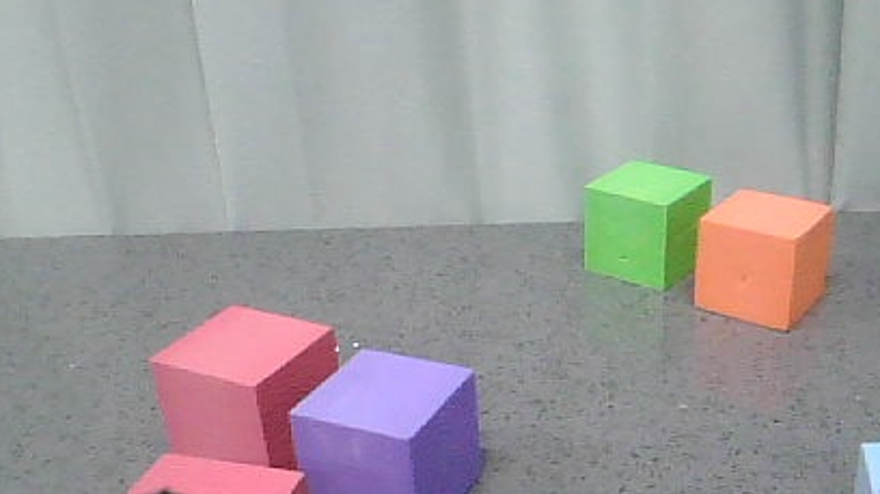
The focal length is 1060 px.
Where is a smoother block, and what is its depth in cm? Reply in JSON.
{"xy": [766, 244], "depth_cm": 61.2}
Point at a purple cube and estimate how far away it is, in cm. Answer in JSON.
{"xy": [387, 432], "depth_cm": 43.8}
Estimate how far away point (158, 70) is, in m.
0.726
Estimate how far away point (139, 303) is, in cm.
68.5
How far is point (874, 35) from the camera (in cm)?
71.8
